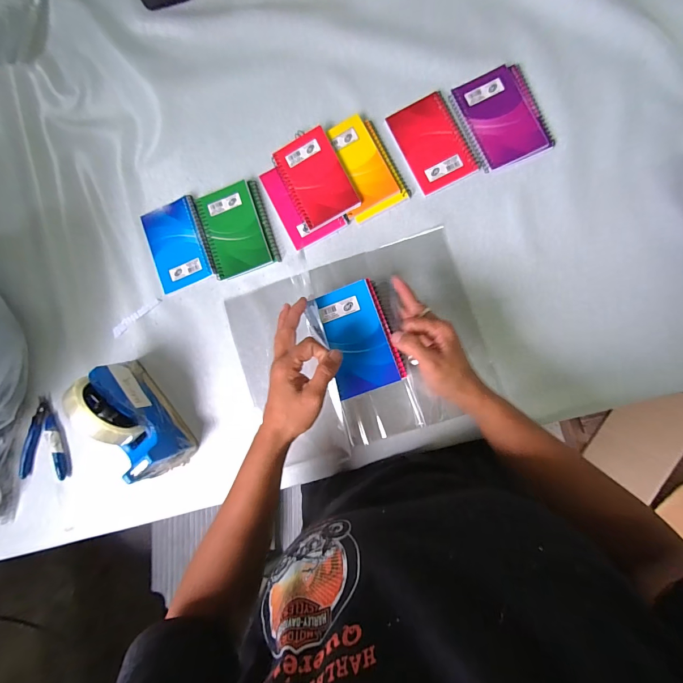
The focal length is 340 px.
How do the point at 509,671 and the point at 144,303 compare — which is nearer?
the point at 509,671

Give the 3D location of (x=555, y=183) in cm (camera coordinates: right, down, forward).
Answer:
(28.7, -21.2, 46.0)

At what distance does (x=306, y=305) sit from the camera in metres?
0.408

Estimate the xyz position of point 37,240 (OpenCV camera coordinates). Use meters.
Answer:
(-0.479, -0.158, 0.540)

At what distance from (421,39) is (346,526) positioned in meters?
0.631

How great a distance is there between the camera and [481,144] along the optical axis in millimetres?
466

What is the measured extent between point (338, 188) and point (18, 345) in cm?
50.1

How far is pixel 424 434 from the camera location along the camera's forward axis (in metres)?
0.445

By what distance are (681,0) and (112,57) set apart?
2.703 ft

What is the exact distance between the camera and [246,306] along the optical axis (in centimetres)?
49.9

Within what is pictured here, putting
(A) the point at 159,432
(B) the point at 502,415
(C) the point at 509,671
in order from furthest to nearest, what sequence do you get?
1. (A) the point at 159,432
2. (B) the point at 502,415
3. (C) the point at 509,671

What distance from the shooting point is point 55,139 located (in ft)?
1.777

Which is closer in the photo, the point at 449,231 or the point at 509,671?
the point at 509,671

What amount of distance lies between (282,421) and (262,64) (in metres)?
0.532

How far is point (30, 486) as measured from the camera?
0.518 metres

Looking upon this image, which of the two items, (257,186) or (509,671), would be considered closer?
(509,671)

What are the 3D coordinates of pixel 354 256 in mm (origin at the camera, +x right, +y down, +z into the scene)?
(19, -120, 484)

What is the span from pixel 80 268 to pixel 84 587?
102.6 centimetres

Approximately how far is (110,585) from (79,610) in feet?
0.279

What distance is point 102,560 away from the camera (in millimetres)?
1047

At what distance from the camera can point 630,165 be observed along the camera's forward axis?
0.444 metres

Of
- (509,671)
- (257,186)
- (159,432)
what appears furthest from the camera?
(257,186)

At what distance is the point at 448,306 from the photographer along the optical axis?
0.468 m
